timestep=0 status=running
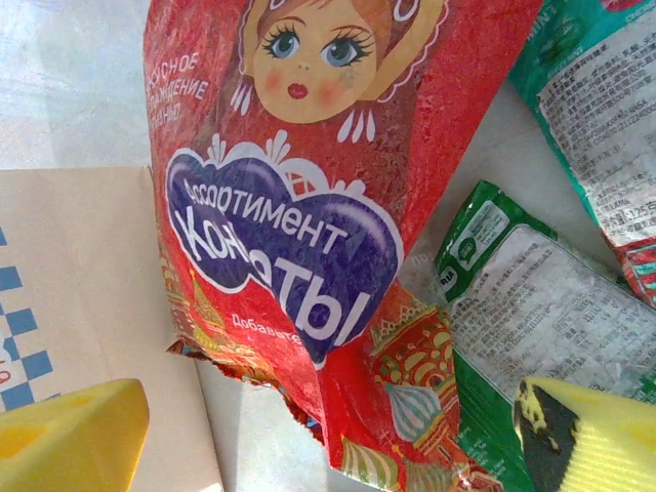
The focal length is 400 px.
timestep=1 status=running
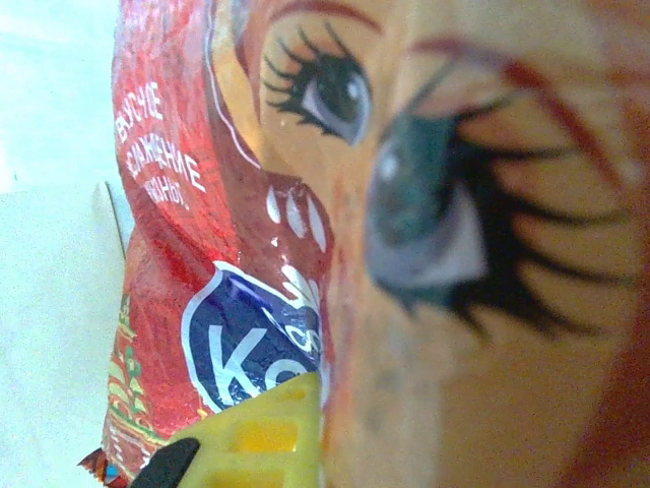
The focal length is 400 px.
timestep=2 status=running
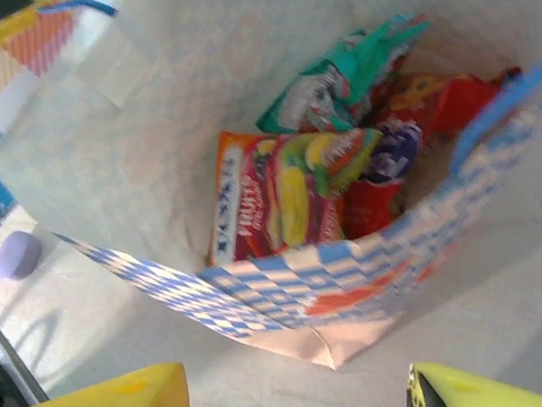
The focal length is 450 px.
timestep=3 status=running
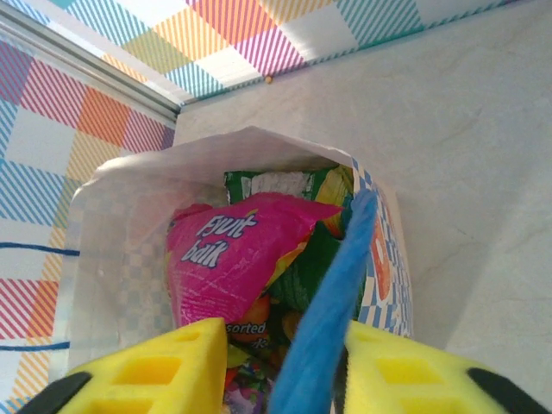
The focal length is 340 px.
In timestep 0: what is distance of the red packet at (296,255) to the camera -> 115 millimeters
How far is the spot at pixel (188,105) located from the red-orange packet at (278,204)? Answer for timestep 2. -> 111 millimeters
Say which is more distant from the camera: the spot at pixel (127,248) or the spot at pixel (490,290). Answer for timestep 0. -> the spot at pixel (127,248)
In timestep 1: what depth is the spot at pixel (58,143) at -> 261 millimeters
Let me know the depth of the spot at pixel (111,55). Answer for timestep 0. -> 302 millimeters
